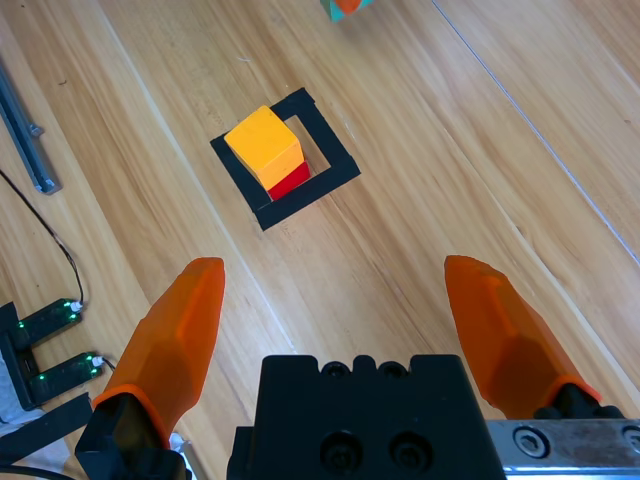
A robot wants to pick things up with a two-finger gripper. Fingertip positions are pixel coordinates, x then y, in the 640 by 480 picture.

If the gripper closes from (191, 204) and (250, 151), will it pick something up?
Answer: No

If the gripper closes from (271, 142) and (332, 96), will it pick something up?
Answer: No

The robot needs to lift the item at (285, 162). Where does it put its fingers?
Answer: [[237, 180], [298, 130]]

